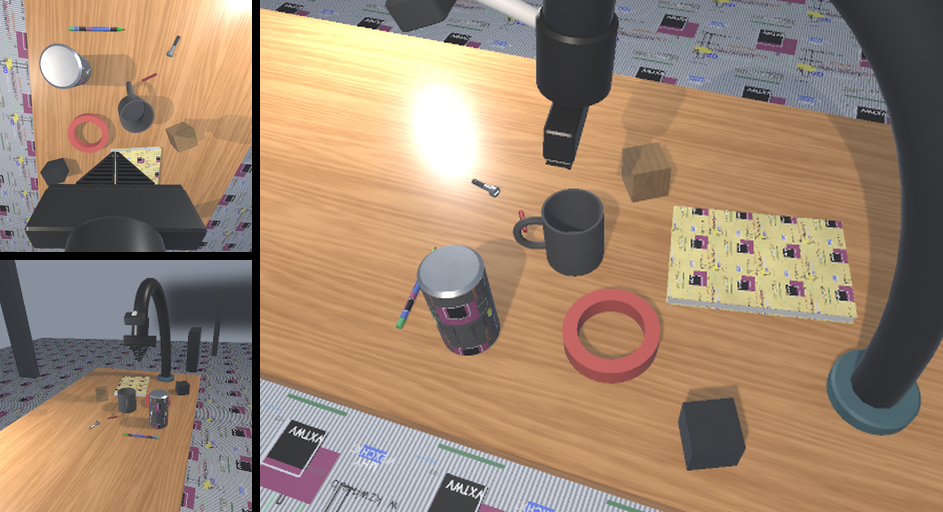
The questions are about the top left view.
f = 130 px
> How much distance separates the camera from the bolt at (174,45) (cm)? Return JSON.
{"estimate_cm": 30.9}
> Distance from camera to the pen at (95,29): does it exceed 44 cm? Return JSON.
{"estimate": false}
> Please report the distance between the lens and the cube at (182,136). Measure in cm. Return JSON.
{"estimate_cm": 34.6}
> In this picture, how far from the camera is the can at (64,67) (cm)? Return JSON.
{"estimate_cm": 19.6}
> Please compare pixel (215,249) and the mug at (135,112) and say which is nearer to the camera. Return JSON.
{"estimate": "mug at (135,112)"}
